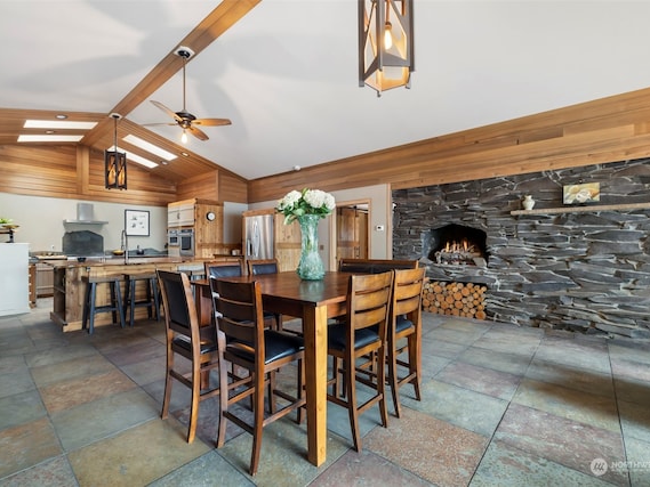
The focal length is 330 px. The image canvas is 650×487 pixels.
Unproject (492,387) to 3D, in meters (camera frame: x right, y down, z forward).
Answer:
(1.28, 1.11, 2.58)

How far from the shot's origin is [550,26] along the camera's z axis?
2.98 meters

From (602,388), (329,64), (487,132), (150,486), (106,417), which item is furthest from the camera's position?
(487,132)

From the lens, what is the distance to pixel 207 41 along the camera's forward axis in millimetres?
3550

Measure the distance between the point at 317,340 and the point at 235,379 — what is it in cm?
97

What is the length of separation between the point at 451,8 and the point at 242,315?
10.2 ft

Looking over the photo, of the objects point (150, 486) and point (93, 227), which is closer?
point (150, 486)

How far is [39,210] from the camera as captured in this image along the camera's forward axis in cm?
666

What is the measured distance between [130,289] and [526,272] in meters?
5.33

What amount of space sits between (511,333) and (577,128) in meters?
2.57

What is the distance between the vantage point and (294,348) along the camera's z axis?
1838mm

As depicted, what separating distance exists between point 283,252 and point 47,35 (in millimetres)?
4677

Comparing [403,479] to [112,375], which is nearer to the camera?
[403,479]

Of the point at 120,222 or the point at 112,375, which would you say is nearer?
the point at 112,375

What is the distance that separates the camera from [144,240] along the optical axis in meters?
8.28

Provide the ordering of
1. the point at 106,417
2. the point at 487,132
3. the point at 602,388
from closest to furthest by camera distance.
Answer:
the point at 106,417
the point at 602,388
the point at 487,132

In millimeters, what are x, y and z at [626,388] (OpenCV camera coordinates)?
(2300, 1111, 2616)

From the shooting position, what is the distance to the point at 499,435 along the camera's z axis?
196 centimetres

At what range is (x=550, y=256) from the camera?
4.30m

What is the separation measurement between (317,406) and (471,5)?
3347 mm

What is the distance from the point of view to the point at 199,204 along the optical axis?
724 cm

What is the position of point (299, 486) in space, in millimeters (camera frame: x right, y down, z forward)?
(-119, 1116, 1492)

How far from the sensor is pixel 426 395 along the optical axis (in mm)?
2427
